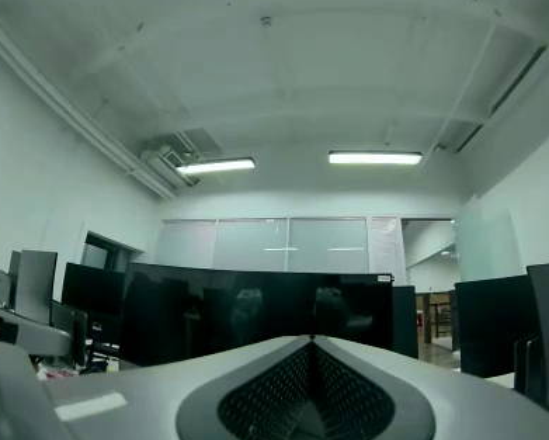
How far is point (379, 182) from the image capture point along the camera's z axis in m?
3.040

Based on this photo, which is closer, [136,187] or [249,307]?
[249,307]

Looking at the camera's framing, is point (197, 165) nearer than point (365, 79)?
No

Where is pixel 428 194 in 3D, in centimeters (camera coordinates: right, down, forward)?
(239.0, -43.8, 276.0)

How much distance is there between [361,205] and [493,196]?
1924 mm

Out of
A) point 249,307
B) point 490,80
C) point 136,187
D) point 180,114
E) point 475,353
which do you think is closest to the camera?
point 249,307

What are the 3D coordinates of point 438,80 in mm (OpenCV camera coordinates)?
(1900, -1771, 1852)

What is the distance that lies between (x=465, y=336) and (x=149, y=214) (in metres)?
4.547

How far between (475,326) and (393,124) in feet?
9.616

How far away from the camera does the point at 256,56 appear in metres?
2.141

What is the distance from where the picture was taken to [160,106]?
8.583 ft

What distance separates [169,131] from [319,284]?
357.1 centimetres

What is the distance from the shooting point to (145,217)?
12.315 ft

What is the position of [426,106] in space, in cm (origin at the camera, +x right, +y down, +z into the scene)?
(191.5, -156.1, 216.9)

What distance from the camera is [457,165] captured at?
2785 millimetres

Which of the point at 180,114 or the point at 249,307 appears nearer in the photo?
the point at 249,307

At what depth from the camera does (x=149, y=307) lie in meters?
0.436

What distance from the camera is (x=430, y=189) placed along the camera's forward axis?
2.783 meters

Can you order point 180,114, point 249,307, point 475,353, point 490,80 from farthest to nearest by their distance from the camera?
1. point 180,114
2. point 490,80
3. point 475,353
4. point 249,307

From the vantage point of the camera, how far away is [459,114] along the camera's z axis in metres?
2.038

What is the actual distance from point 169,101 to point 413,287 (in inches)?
140.92

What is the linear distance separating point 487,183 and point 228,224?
4.005m

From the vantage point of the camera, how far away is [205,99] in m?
2.783
